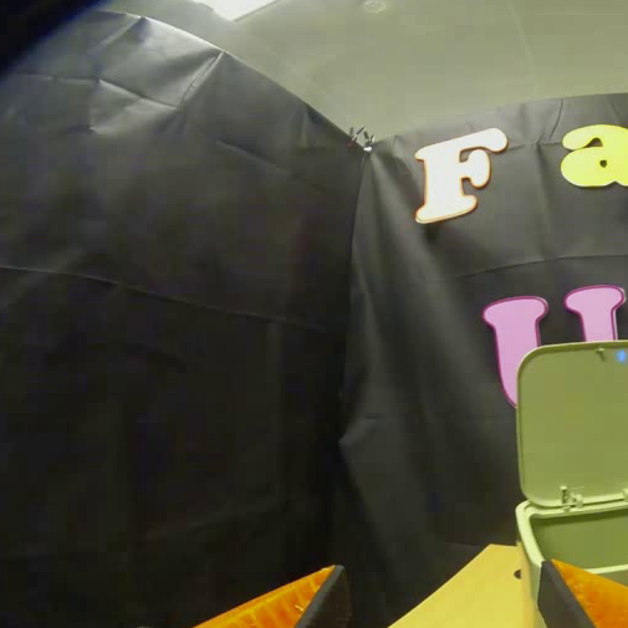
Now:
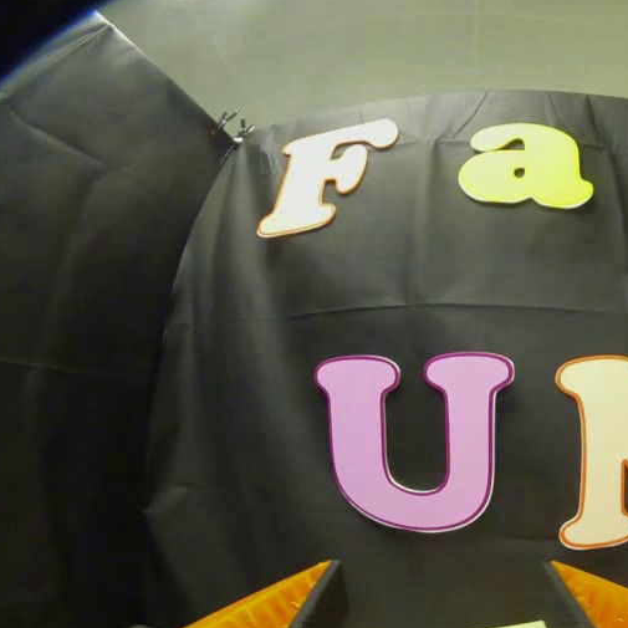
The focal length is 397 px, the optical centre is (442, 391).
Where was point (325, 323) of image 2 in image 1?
[487, 278]
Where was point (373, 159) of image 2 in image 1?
[494, 160]
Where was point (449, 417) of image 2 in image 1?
[585, 330]
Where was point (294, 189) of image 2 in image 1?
[436, 186]
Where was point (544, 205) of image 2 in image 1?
[625, 185]
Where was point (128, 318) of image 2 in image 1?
[326, 287]
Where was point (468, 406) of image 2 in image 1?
[597, 321]
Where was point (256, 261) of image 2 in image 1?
[418, 241]
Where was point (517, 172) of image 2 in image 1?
[602, 163]
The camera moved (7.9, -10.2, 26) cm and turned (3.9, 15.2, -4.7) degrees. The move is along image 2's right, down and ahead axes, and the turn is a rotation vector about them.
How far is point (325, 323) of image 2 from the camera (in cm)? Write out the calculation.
In image 1: (487, 278)
Lens distortion: too large to triangulate
Depth by eye ≈ 60.3 cm
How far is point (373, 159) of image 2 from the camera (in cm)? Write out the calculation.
In image 1: (494, 160)
Lens distortion: too large to triangulate
Depth by eye ≈ 61.9 cm
